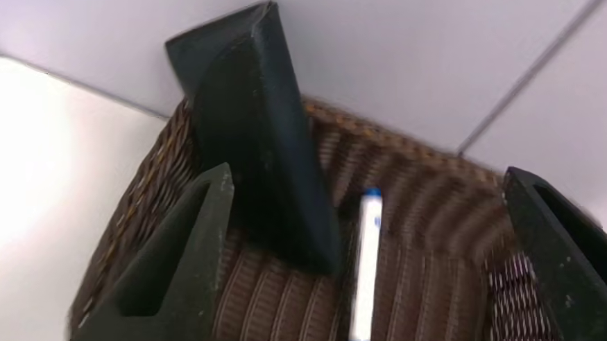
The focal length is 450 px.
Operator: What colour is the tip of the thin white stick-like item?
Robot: Its tip is blue.
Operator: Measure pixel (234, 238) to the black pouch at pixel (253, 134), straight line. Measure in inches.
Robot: Measured point to point, pixel (234, 238) and the black pouch at pixel (253, 134) are 5.0 inches apart.
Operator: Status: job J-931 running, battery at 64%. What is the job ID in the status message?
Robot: J-931
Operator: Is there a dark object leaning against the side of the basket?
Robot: Yes, there is.
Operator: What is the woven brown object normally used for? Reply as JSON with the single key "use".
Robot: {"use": "holding or storing things"}
